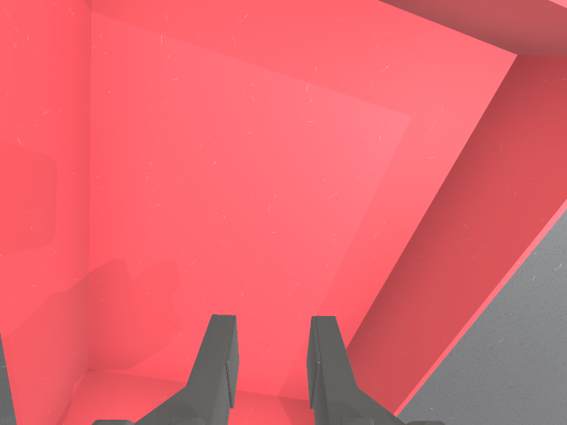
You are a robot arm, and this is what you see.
Input: In which direction and by how much should the end effector translate sideways to align with the bin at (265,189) in m?
Output: left by 0.006 m
Input: Starting from the current fingertip position, how should the arm move in the gripper frame to reach the point at (492,121) in m?
Output: right by 0.107 m, up by 0.042 m and forward by 0.091 m
Input: In the hand cam, gripper up or down to aim squarely at the point at (479,370)?
Output: down
Input: What's the approach distance from the fingertips to the point at (164,68) in m?
Output: ~0.098 m
